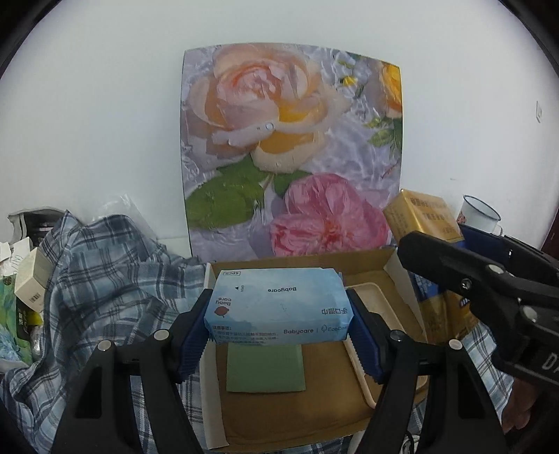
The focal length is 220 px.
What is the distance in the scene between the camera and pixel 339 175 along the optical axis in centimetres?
25.6

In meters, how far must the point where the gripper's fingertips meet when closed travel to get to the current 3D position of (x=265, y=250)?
0.15

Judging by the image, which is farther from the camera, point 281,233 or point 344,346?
point 281,233

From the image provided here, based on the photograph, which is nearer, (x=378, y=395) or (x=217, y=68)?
(x=378, y=395)

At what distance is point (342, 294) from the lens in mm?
101

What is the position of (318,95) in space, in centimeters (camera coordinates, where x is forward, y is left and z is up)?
(21.7, -4.7, 16.8)

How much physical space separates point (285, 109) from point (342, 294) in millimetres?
214

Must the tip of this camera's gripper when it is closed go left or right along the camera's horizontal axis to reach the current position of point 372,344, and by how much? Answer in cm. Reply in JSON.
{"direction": "right", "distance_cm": 3.5}

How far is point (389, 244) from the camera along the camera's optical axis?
30.2 centimetres

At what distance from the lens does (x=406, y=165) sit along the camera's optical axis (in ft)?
1.06

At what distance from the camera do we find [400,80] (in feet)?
0.69

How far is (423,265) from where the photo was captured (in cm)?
8.0

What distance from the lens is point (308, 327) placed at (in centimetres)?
8.9

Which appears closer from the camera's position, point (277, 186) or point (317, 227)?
point (277, 186)

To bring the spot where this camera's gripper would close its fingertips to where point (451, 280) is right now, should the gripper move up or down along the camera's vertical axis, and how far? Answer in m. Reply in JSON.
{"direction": "up", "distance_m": 0.017}

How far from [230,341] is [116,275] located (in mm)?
208

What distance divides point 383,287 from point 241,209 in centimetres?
20.7

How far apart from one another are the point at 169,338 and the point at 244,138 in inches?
8.74

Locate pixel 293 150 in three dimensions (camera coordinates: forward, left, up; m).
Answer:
(0.240, -0.017, 0.100)

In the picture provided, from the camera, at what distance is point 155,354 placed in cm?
5.7

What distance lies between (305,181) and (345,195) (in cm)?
5.6

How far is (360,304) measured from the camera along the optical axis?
94mm

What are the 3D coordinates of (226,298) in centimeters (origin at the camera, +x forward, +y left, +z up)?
(9.9, 2.6, -3.0)

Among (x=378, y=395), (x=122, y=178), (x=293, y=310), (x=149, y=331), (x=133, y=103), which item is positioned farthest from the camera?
(x=122, y=178)

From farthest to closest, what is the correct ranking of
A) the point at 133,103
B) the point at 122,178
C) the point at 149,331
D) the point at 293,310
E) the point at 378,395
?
1. the point at 122,178
2. the point at 133,103
3. the point at 149,331
4. the point at 378,395
5. the point at 293,310

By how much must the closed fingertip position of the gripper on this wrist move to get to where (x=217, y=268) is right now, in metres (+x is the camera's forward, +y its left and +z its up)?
(0.088, 0.065, 0.000)

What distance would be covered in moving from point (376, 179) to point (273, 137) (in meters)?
0.15
